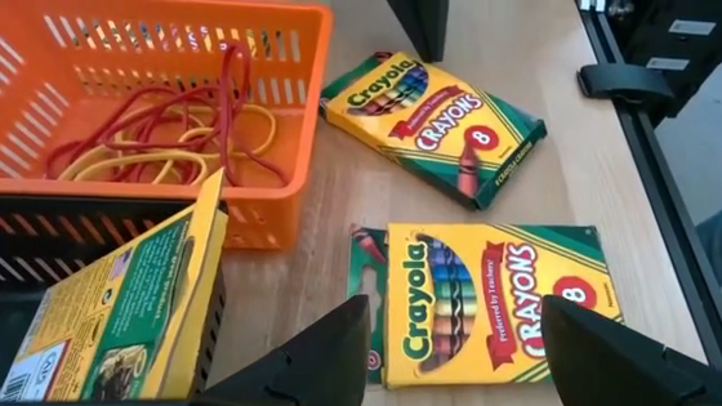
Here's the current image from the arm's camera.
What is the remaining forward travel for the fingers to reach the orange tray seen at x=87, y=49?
0.124 m
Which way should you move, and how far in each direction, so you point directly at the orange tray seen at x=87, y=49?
left 0.172 m, up 0.072 m
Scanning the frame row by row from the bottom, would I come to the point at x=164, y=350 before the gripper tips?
yes
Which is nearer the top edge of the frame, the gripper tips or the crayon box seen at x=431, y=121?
the crayon box seen at x=431, y=121
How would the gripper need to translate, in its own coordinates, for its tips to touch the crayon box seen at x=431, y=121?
left 0.002 m, up 0.036 m, forward 0.140 m
